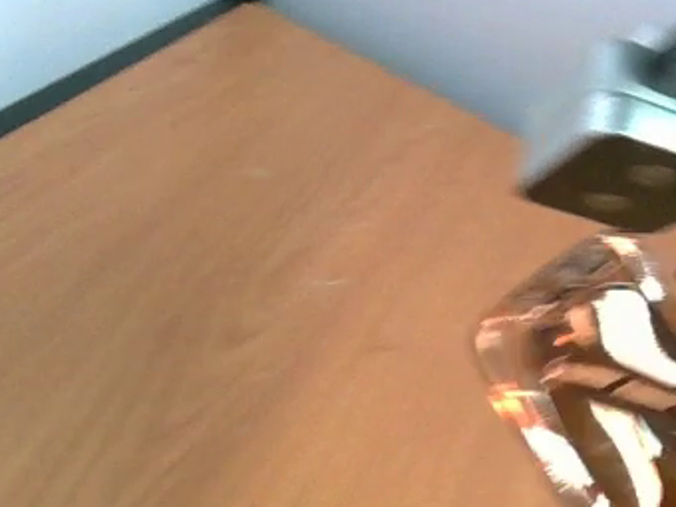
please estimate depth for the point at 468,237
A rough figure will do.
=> About 55 centimetres
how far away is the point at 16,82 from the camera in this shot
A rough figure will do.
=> About 56 centimetres
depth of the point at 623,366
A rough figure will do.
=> About 13 centimetres
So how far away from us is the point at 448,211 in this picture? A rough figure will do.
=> About 57 centimetres
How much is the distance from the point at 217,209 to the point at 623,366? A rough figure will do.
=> About 40 centimetres
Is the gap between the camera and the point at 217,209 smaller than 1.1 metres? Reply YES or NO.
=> YES
